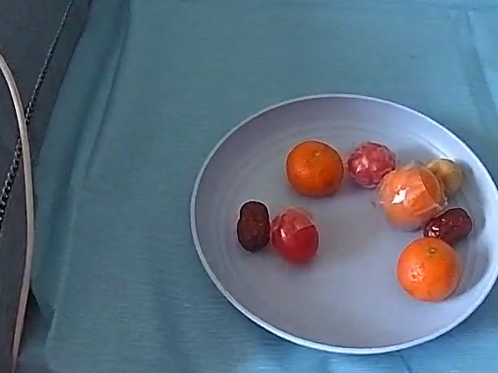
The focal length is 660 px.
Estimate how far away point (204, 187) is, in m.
0.417
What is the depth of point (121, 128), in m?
0.468
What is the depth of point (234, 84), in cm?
49.7
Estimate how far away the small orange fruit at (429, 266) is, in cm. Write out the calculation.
Real size ~ 3.7 cm
Edges: (429, 237), (429, 301)
Apparent size = 301 - 237 = 64 px
Depth = focal length * real size / apparent size = 660 * 3.7 / 64 = 38.2 cm
